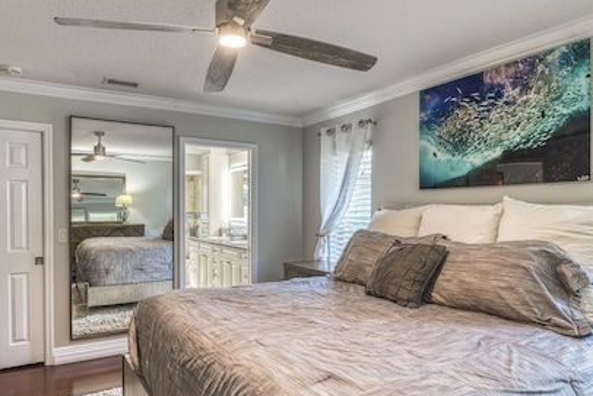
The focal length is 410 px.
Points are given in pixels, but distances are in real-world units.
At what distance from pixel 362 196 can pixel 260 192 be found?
4.03 feet

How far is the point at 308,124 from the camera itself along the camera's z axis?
5.00m

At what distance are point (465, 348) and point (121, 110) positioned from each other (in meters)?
3.67

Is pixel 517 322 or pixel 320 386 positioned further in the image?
pixel 517 322

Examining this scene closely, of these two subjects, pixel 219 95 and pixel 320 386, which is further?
pixel 219 95

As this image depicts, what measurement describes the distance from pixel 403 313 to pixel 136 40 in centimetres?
236

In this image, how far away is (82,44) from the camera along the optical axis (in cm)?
276

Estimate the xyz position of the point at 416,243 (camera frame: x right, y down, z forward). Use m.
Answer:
(0.75, 0.29, 2.63)

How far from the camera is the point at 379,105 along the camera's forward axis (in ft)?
13.1

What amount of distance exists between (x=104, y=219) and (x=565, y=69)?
3.84 metres

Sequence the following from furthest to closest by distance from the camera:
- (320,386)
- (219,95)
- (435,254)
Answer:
1. (219,95)
2. (435,254)
3. (320,386)

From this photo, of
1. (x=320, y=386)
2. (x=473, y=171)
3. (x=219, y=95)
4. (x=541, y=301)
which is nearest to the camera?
(x=320, y=386)

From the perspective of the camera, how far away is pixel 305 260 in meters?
4.83

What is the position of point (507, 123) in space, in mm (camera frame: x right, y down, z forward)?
(1462, -515, 2959)

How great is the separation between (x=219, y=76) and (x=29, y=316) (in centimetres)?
291

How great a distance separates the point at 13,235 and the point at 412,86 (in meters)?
3.70

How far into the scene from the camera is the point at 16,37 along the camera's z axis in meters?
2.61

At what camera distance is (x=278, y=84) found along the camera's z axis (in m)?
3.70

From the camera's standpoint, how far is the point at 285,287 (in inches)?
110

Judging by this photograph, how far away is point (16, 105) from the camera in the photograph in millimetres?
3509

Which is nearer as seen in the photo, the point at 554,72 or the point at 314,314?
the point at 314,314

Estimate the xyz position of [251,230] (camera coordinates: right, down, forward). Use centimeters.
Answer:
(-53, 38, 476)

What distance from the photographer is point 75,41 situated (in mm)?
2707
